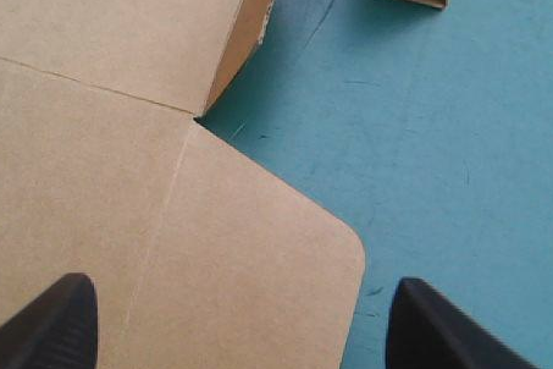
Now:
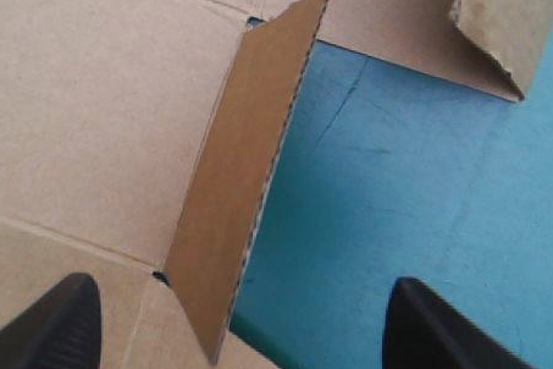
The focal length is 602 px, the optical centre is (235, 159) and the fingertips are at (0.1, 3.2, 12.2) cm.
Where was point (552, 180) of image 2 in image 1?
[473, 57]
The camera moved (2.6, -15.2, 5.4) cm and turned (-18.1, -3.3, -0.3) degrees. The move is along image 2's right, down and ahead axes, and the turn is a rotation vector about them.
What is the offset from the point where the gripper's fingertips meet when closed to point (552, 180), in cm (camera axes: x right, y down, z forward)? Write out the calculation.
In image 1: (473, 57)
Lens distortion: small
Corrected for the turn = (473, 57) rotated by (18.1, 3.3, 0.3) degrees = (546, -162)
Parallax in y = -162 - 180 = -342 px
Pixels from centre = -162 - 159 = -321 px
Depth = (focal length * move down - pixels from centre * move ahead) / parallax = (602 * (-15.2) - (-321) * 5.4) / (-342) = (-9150.4 - (-1733.4)) / (-342) = -7417 / (-342) = 21.7 cm
Right of the camera = (x - centre x) * depth / focal length = (552 - 235) * 21.7 / 602 = 11.4 cm
Down from the camera = (y - centre y) * depth / focal length = (180 - 159) * 21.7 / 602 = 0.8 cm
From the fingertips = (right, down, depth) - fingertips = (11.4, 0.8, 21.7) - (0.1, 3.2, 12.2) = (11.3, -2.4, 9.5) cm
Between the fingers? no
